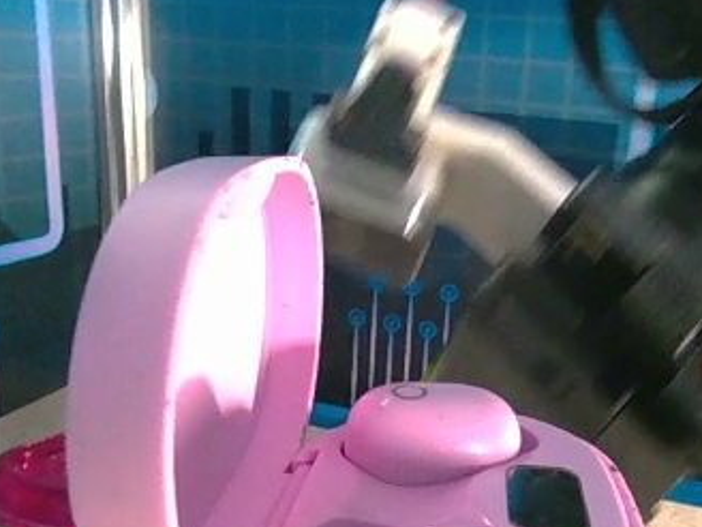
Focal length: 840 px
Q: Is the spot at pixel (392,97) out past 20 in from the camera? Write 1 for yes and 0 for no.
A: 0
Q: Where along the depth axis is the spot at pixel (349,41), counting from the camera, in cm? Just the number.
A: 76.9
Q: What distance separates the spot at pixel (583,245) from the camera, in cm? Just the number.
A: 17.4
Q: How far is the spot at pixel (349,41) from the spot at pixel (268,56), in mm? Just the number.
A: 85
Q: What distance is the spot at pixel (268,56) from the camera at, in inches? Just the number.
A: 31.7
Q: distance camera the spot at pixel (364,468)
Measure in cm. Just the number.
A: 8.8
